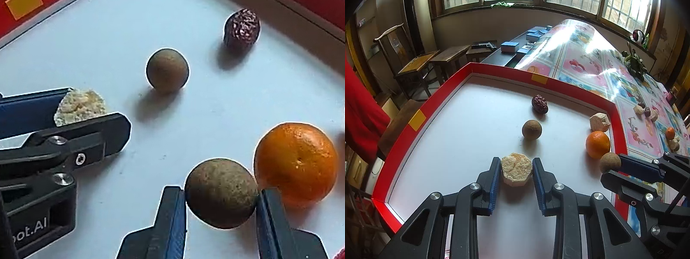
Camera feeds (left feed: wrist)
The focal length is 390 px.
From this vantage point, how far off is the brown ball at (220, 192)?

117 mm

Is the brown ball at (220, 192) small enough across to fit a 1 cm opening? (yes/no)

no

